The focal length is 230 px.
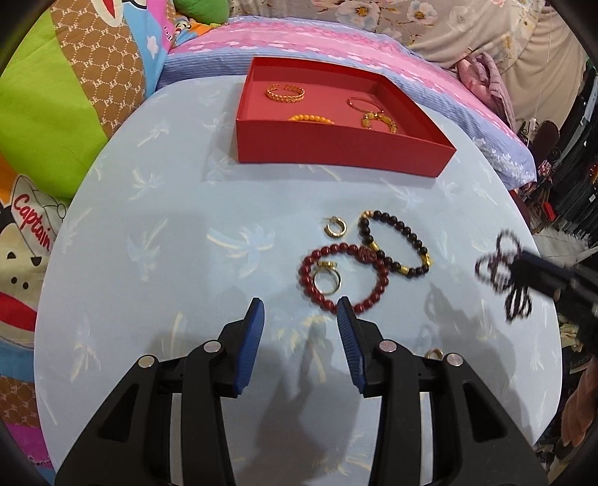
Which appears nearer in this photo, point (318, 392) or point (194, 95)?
point (318, 392)

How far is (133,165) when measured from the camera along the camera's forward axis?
191 mm

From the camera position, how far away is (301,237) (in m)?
0.18

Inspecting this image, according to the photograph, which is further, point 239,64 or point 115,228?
point 239,64

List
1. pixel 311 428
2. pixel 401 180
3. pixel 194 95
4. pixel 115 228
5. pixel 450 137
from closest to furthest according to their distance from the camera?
1. pixel 311 428
2. pixel 115 228
3. pixel 401 180
4. pixel 194 95
5. pixel 450 137

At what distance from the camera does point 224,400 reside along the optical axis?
0.363 feet

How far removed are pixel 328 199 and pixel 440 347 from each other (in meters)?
0.16

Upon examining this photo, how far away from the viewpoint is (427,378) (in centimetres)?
6.2

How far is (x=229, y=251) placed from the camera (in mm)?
162

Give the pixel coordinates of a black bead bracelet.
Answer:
(407, 234)

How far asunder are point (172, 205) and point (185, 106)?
0.641ft

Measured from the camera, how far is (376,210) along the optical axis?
193 mm

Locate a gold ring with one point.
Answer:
(327, 280)

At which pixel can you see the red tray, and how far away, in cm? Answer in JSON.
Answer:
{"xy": [336, 146], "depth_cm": 19.9}

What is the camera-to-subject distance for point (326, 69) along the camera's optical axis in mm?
312

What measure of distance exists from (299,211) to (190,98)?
0.27 metres

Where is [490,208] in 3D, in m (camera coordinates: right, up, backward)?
(0.275, 0.050, -0.243)

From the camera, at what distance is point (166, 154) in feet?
0.67

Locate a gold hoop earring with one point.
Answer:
[335, 228]

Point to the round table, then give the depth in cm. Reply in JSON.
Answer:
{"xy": [150, 232], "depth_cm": 15.8}

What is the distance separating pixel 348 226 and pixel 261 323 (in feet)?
0.36

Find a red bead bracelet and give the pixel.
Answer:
(368, 299)

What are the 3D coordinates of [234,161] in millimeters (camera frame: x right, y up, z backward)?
(-63, 79, -208)
